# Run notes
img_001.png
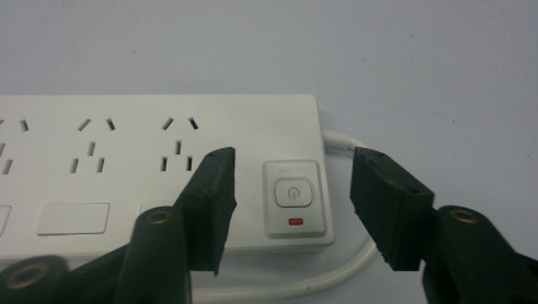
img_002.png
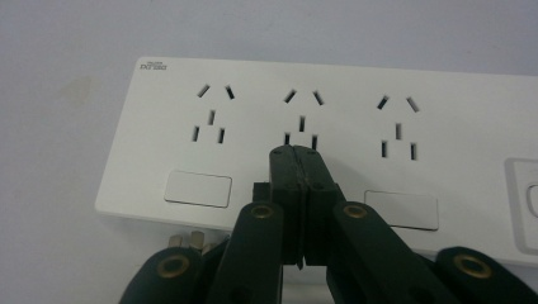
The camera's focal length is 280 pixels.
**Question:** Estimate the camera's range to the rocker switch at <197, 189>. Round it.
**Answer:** It's 5 in away.

